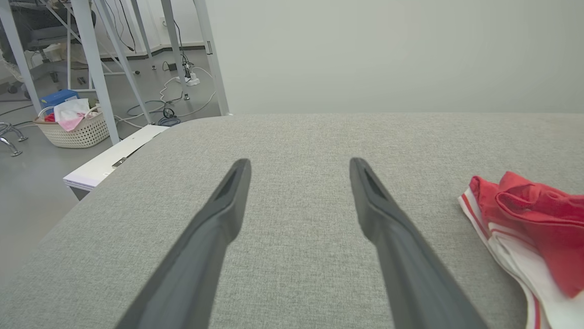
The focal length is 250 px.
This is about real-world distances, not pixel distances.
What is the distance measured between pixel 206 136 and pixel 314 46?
0.382 metres

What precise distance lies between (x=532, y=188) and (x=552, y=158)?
18.0 cm

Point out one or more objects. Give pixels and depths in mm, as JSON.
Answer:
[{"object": "jersey", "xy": [550, 225], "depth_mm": 168}]

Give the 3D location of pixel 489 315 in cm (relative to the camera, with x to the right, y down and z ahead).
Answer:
(14.3, 11.0, 18.0)

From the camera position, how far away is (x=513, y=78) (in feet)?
1.972

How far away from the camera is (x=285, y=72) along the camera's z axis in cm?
67.6

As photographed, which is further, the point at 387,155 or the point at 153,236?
the point at 387,155

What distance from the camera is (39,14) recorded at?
1.866 m

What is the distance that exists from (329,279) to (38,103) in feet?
6.465

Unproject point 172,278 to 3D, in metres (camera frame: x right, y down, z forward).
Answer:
(-0.028, 0.027, 0.060)

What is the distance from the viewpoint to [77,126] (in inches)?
44.48

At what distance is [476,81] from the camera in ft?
2.028

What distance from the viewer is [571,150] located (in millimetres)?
311

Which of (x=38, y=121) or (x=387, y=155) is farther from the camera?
(x=38, y=121)

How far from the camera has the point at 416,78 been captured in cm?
63.4

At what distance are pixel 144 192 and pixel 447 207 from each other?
35.5 cm

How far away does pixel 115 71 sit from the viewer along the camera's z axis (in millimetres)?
2409

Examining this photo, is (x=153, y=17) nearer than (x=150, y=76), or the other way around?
(x=150, y=76)
